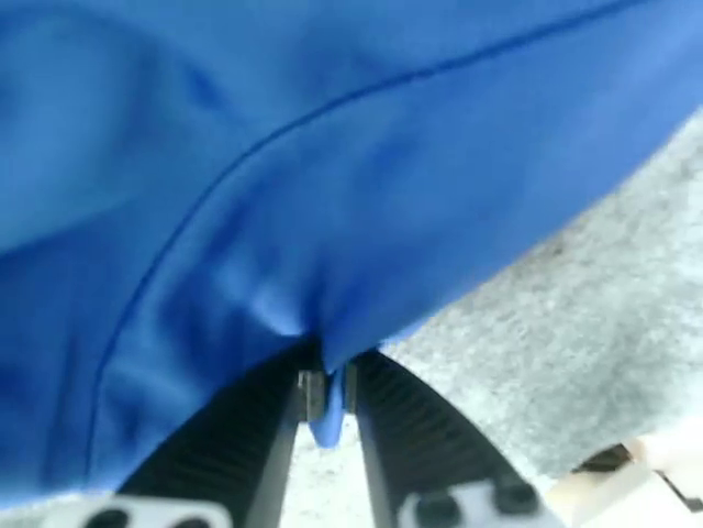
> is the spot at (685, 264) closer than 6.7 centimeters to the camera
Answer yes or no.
No.
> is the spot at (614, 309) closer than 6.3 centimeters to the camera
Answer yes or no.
No.
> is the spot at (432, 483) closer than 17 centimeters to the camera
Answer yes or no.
Yes.
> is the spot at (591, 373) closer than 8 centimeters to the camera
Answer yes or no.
No.
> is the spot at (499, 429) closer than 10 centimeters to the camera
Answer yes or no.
No.
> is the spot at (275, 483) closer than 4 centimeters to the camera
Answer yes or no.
No.
